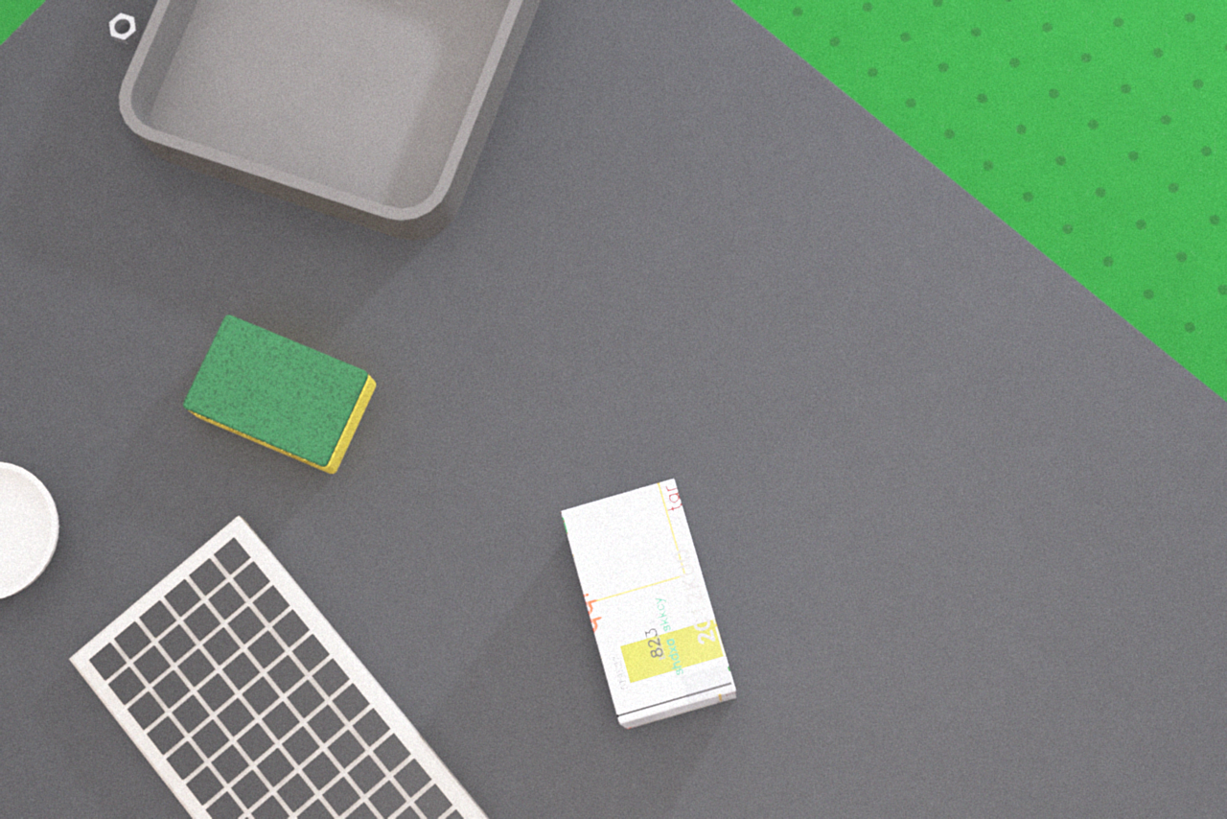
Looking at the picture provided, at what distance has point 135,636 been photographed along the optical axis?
1073 millimetres

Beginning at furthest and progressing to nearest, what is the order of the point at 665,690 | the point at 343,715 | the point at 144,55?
the point at 144,55 > the point at 343,715 > the point at 665,690

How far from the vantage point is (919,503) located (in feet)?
3.527

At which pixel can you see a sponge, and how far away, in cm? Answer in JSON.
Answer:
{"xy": [280, 393], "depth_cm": 108.6}

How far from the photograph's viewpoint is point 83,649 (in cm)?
107.7

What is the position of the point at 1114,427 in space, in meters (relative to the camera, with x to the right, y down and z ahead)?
(0.297, 0.011, 1.077)

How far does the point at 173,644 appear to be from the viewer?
3.512ft

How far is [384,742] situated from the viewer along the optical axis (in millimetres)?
1050

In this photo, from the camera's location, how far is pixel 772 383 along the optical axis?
1.097 m

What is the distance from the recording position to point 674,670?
995 millimetres

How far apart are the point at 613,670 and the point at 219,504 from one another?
0.276 meters

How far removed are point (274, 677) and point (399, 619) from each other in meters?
0.080

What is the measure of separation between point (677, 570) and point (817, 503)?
0.383 feet

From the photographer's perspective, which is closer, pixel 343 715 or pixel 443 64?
pixel 343 715

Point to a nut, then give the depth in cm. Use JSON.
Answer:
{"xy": [119, 24], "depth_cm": 117.3}

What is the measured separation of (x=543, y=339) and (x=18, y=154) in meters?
0.362

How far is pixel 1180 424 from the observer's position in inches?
42.30

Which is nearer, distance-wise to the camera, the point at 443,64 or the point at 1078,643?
the point at 1078,643

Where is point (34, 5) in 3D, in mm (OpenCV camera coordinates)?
(-696, -486, 2183)
